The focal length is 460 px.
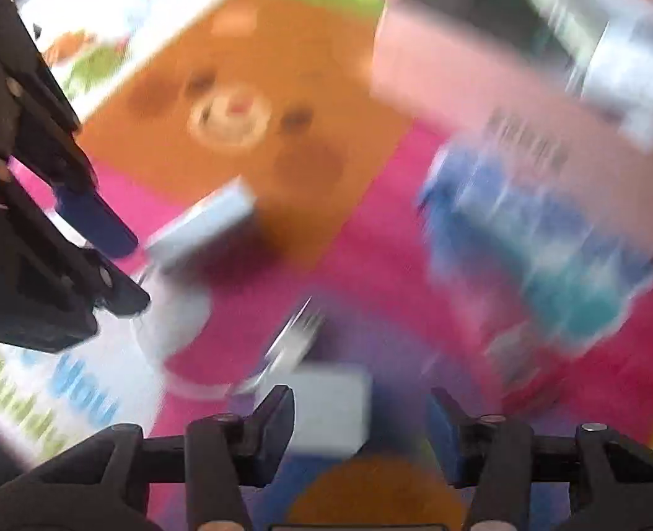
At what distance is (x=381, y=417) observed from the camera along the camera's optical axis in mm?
196

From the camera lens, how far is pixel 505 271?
212 millimetres

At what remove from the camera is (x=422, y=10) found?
0.25 m

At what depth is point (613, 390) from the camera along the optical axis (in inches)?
7.69

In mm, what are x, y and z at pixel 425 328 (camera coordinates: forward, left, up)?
(214, -47, -29)

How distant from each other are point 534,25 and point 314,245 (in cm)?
24.7

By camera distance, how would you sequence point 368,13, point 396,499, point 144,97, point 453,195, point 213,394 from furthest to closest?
point 368,13 > point 144,97 > point 453,195 > point 213,394 > point 396,499

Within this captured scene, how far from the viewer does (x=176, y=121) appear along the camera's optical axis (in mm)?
272

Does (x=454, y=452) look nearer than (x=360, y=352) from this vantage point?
Yes

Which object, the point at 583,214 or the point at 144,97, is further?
the point at 144,97

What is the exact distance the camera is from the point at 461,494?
0.589 ft

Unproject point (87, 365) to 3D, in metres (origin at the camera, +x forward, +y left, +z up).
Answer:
(0.206, 0.121, -0.049)

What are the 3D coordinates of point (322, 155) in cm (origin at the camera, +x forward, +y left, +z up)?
(25.7, 0.3, 6.2)

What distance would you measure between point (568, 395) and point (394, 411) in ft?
0.29

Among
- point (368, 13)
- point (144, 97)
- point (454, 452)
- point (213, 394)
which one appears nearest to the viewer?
point (454, 452)

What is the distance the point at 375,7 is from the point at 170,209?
22.2 cm

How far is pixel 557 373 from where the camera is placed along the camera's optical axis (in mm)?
201

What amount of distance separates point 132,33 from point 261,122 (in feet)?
0.53

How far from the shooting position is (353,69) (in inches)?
11.32

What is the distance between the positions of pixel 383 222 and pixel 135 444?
181 mm

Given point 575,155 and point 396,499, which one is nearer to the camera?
point 396,499

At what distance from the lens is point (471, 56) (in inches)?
8.21
